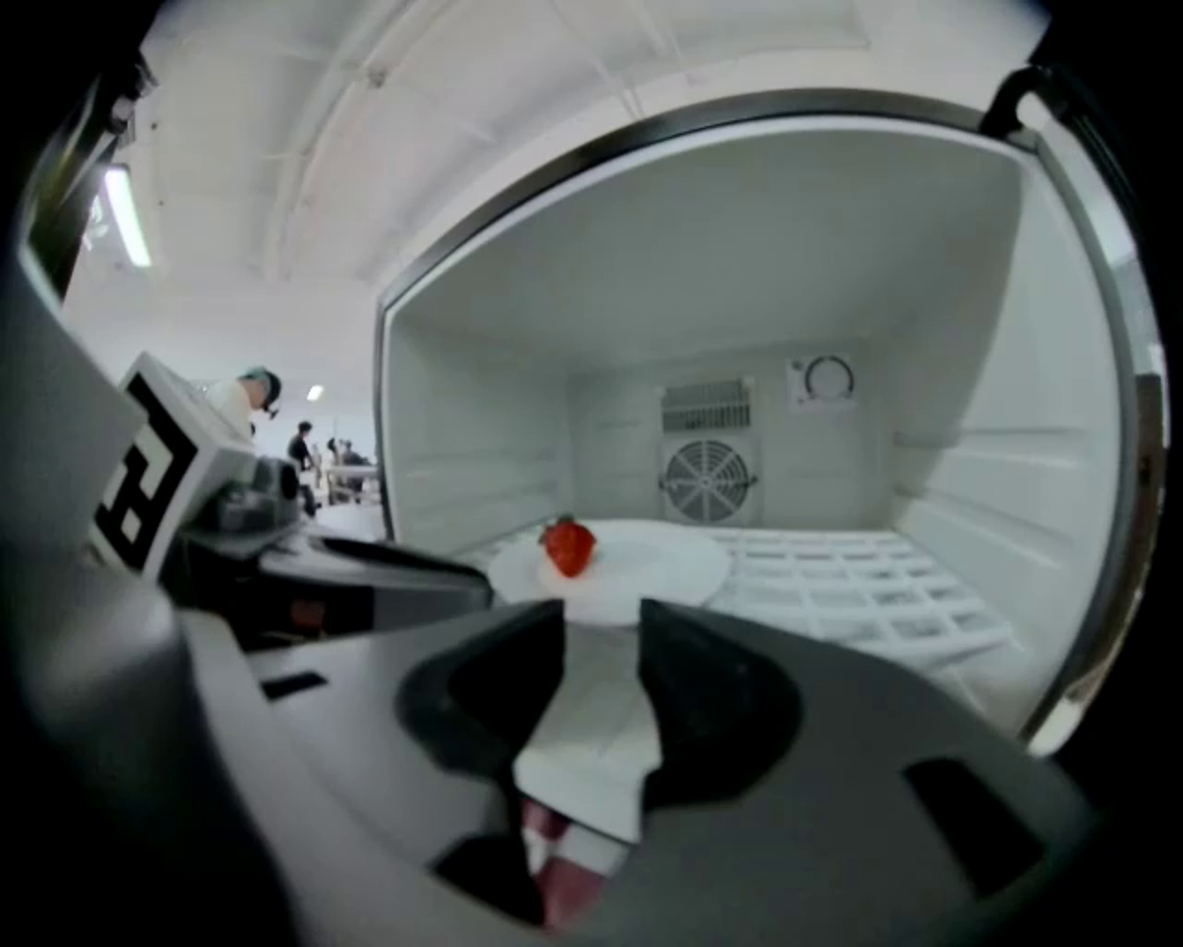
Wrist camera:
**Question:** Width across the round fan grille located at column 703, row 481, please. Answer in millimetres.
**Answer:** Approximately 85 millimeters.

**Question:** How far back from the lens is the round fan grille located at column 703, row 481 in millimetres?
**Answer:** Approximately 259 millimeters.

